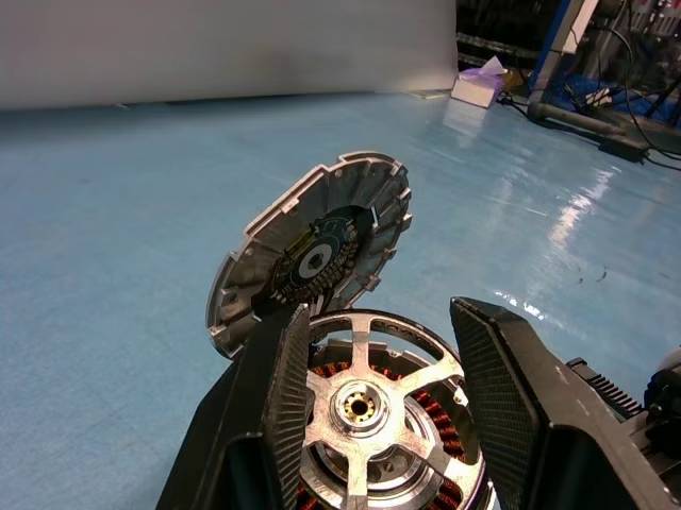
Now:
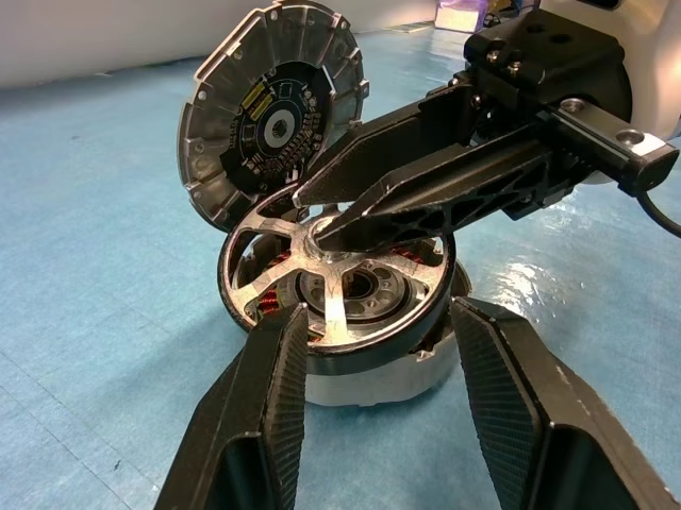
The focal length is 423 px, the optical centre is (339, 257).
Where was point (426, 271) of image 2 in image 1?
[459, 469]
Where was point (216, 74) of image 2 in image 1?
[267, 228]
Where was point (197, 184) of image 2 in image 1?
[222, 328]
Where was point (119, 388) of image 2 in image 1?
out of view
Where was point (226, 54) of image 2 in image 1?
[281, 210]
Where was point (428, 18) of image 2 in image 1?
[445, 87]
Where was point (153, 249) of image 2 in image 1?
[152, 337]
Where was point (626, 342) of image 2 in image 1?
out of view
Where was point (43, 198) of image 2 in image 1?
[39, 254]
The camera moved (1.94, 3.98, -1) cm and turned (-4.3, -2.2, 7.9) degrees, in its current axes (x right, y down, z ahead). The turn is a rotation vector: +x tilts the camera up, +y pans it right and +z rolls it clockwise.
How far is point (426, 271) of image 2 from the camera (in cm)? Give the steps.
Match in image 1: (459, 469)
Lens distortion: small
With the camera's turn undone = (459, 469) rotated by (4.3, 2.2, -7.9) degrees = (498, 414)
Disparity in y = 414 - 271 = 143 px
Pixels from centre = 414 - 257 = 157 px
Depth = (focal length · move down - pixels from centre · move ahead) / disparity = (423 · 3.98 - 157 · (-1)) / 143 = (1683.54 - (-157)) / 143 = 1840.54 / 143 = 12.9 cm
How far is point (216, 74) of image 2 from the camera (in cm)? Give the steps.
Match in image 1: (267, 228)
Lens distortion: small
With the camera's turn undone = (267, 228) rotated by (4.3, 2.2, -7.9) degrees = (278, 205)
Disparity in y = 205 - 74 = 131 px
Pixels from centre = 205 - 257 = -52 px
Depth = (focal length · move down - pixels from centre · move ahead) / disparity = (423 · 3.98 - (-52) · (-1)) / 131 = (1683.54 - 52) / 131 = 1631.54 / 131 = 12.5 cm
